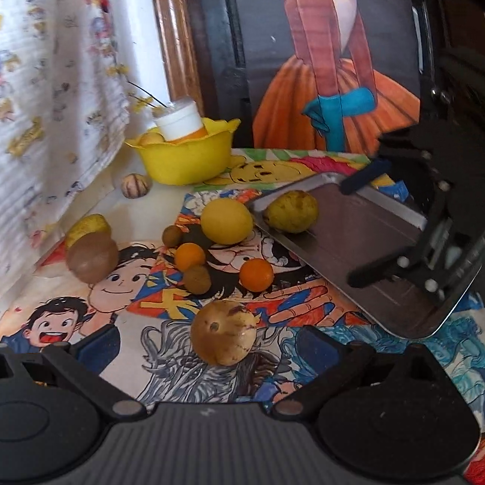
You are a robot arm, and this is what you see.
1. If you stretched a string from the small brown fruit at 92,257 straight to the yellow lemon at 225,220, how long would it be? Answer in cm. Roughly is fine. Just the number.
16
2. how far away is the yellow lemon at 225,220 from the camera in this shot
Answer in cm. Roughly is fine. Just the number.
31
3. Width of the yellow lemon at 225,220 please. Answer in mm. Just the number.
61
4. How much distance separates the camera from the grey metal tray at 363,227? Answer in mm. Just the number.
323
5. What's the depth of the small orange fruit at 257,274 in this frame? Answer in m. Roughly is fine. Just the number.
0.26
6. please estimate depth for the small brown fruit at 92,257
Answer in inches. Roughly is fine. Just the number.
12
